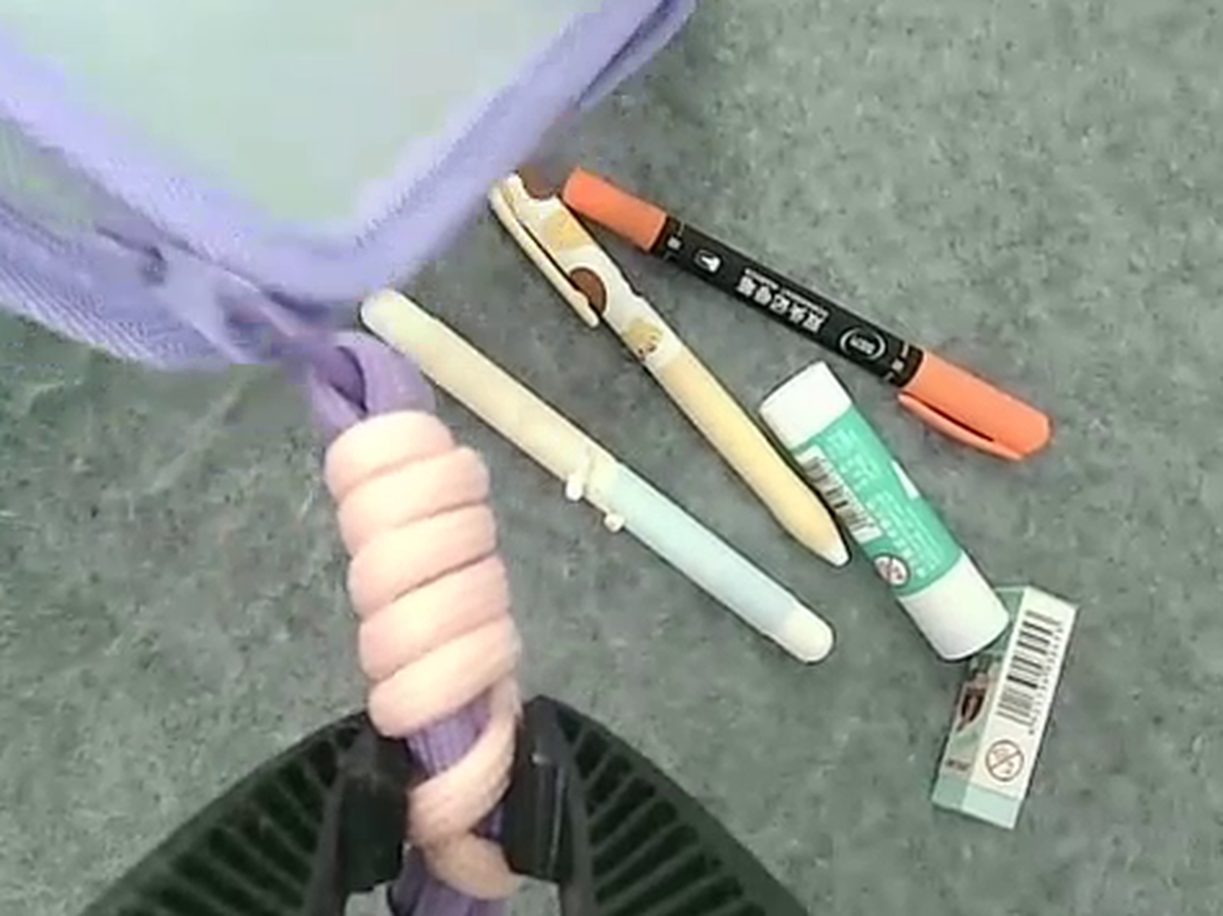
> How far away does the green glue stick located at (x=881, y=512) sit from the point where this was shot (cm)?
28.4 cm
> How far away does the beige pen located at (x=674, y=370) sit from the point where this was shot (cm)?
28.4 cm
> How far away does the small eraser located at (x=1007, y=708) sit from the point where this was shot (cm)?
28.8 cm
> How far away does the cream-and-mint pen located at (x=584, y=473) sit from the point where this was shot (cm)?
27.6 cm
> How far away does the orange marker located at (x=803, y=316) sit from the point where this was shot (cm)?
29.1 cm
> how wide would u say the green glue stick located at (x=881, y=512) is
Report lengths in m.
0.020 m
